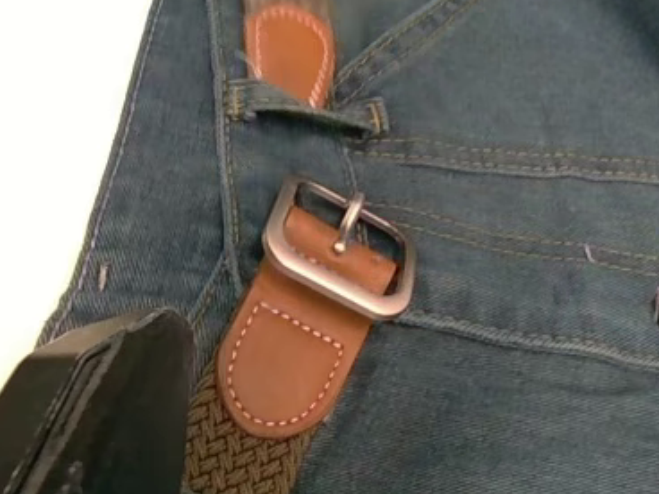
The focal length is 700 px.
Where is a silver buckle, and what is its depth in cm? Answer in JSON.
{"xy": [387, 306], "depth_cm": 17.8}
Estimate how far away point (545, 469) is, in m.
0.183
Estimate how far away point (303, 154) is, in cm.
20.9
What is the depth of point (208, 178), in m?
0.204
